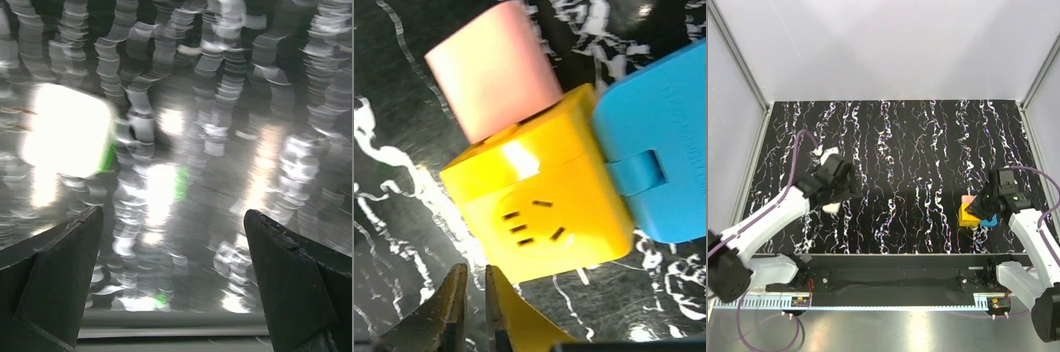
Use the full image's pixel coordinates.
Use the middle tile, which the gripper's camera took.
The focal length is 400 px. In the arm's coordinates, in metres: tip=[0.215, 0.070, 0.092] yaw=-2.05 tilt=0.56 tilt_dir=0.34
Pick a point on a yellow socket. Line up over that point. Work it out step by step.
Yellow socket: at (542, 216)
Spot straight below the gripper: (497, 242)
Error right in the image ≈ 0.019 m
Error up in the image ≈ 0.016 m
Image right, in the arm's axes = (cos(yaw), sin(yaw)) = (cos(-2.05), sin(-2.05)) = (-0.461, -0.887)
Image up, in the arm's axes = (-sin(yaw), cos(yaw)) = (0.887, -0.461)
Move = error right × image right + error up × image up = 0.019 × (-0.461, -0.887) + 0.016 × (0.887, -0.461) = (0.005, -0.024) m
Goal = tip + move = (0.215, 0.070) + (0.005, -0.024) = (0.220, 0.046) m
Length of the move = √(0.005² + (-0.024)²) = 0.025 m
Lined up before the move (within 0.02 m)? 0.025 ≥ 0.02, so no
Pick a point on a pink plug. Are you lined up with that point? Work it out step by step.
Pink plug: at (491, 69)
Spot straight below the gripper: (497, 242)
Error right in the image ≈ -0.011 m
Error up in the image ≈ 0.066 m
Image right, in the arm's axes = (cos(yaw), sin(yaw)) = (cos(-2.05), sin(-2.05)) = (-0.461, -0.887)
Image up, in the arm's axes = (-sin(yaw), cos(yaw)) = (0.887, -0.461)
Move = error right × image right + error up × image up = -0.011 × (-0.461, -0.887) + 0.066 × (0.887, -0.461) = (0.064, -0.021) m
Goal = tip + move = (0.215, 0.070) + (0.064, -0.021) = (0.279, 0.049) m
Length of the move = √(0.064² + (-0.021)²) = 0.067 m
Lined up (within 0.02 m)? 0.067 ≥ 0.02, so no
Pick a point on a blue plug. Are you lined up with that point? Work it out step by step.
Blue plug: at (699, 140)
Spot straight below the gripper: (497, 242)
Error right in the image ≈ 0.066 m
Error up in the image ≈ 0.048 m
Image right, in the arm's axes = (cos(yaw), sin(yaw)) = (cos(-2.05), sin(-2.05)) = (-0.461, -0.887)
Image up, in the arm's axes = (-sin(yaw), cos(yaw)) = (0.887, -0.461)
Move = error right × image right + error up × image up = 0.066 × (-0.461, -0.887) + 0.048 × (0.887, -0.461) = (0.012, -0.081) m
Goal = tip + move = (0.215, 0.070) + (0.012, -0.081) = (0.227, -0.011) m
Length of the move = √(0.012² + (-0.081)²) = 0.082 m
Lined up (within 0.02 m)? 0.082 ≥ 0.02, so no
